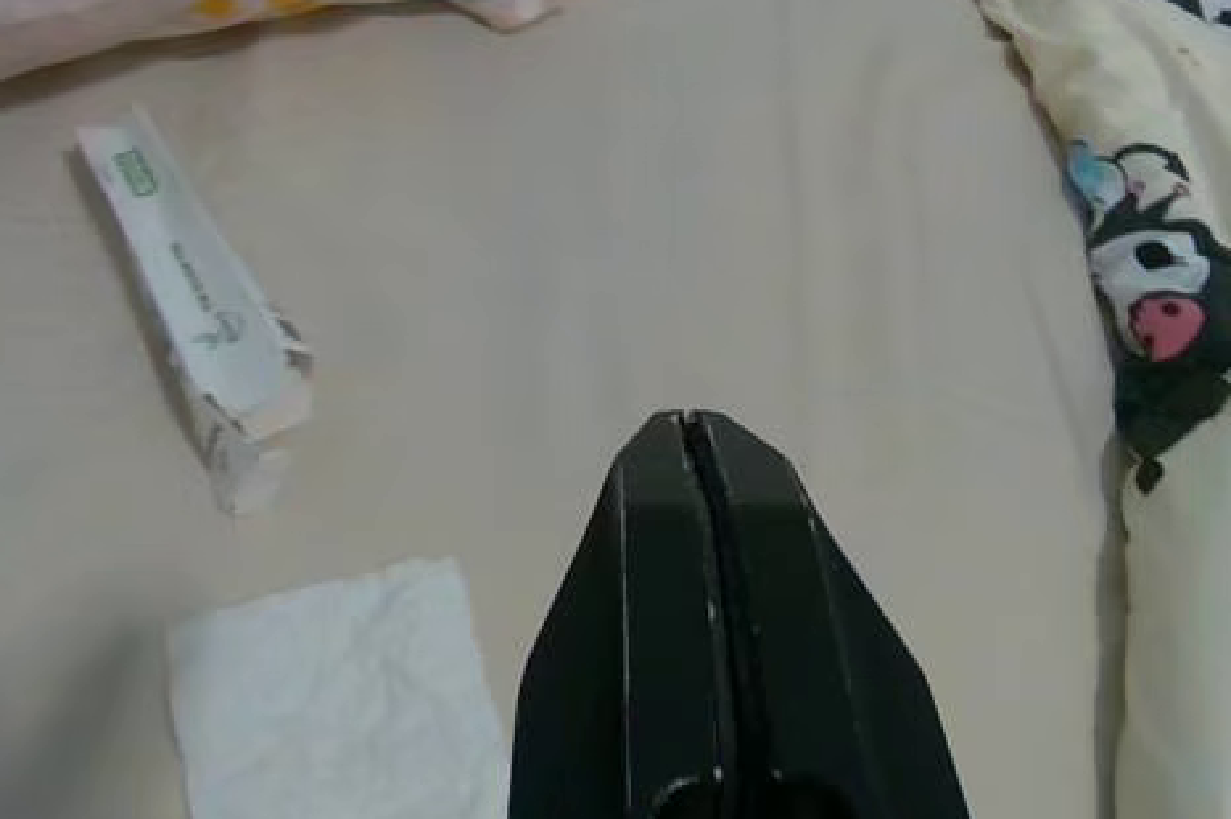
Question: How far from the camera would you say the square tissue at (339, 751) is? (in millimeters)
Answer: 322

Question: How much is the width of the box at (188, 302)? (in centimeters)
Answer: 3.7

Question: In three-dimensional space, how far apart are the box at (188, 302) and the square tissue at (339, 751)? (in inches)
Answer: 6.0

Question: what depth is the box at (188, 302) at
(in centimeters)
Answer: 35.6

